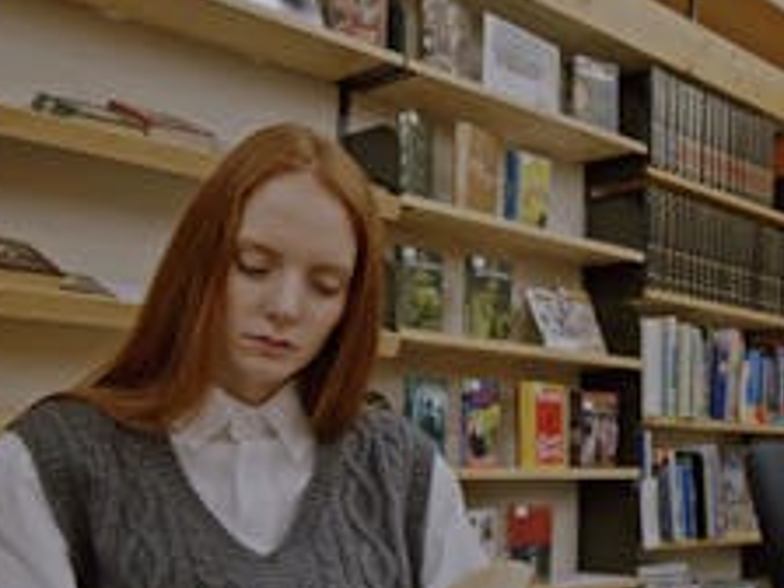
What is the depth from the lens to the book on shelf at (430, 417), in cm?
260.4
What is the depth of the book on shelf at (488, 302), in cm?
279.4
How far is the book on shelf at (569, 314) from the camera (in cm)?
299.6
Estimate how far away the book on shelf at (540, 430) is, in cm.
287.9
